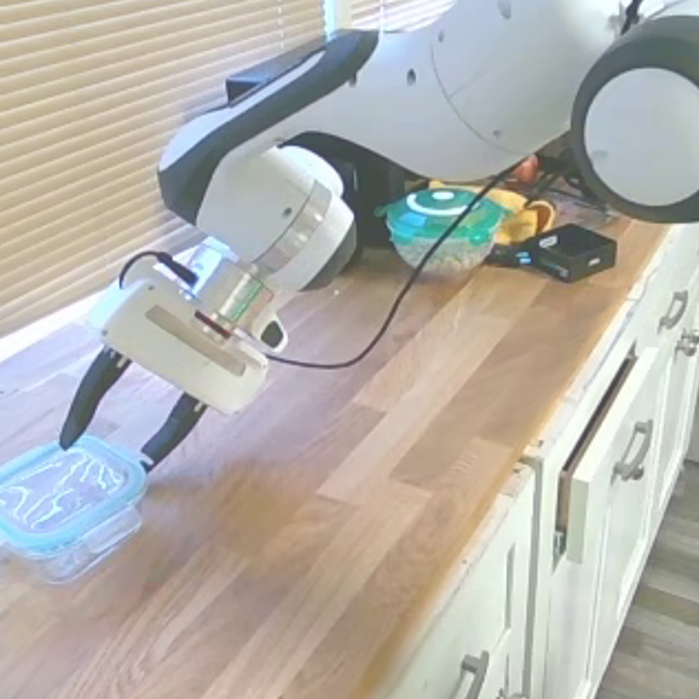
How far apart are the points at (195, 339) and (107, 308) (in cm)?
9.8
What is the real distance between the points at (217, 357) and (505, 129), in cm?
40.5
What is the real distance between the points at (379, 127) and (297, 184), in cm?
15.0
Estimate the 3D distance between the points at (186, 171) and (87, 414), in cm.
25.0
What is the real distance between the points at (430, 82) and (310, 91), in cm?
9.1
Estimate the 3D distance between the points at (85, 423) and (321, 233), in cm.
27.8
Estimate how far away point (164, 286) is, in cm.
78.1
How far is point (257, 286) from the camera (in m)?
0.815
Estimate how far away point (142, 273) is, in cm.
77.3
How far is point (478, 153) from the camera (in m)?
0.573
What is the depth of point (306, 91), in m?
0.608
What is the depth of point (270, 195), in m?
0.712
